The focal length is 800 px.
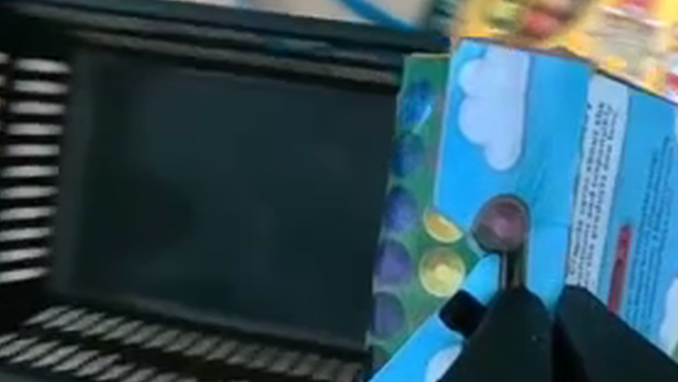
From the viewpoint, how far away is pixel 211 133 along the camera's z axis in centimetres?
27.2

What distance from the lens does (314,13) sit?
261mm

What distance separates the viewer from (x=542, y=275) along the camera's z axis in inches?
4.26

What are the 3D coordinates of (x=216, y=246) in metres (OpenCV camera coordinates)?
(-0.039, 0.018, 0.274)

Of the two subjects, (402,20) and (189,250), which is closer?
(402,20)

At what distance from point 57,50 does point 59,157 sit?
0.037 meters

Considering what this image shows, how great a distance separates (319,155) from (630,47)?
0.104 metres

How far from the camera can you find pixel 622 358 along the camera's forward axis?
77 millimetres

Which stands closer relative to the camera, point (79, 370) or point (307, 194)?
point (79, 370)

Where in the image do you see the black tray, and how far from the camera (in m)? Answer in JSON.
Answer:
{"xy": [140, 221], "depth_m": 0.282}

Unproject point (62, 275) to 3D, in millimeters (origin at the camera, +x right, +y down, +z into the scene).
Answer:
(-92, 29, 289)

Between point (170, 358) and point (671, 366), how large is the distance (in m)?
0.196

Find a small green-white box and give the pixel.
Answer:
(542, 233)

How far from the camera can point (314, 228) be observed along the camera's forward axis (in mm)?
263

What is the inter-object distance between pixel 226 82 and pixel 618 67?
0.127 metres

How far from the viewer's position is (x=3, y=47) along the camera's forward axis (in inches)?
10.22

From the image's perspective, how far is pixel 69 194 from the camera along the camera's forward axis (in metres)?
0.287

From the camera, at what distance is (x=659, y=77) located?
0.204 metres
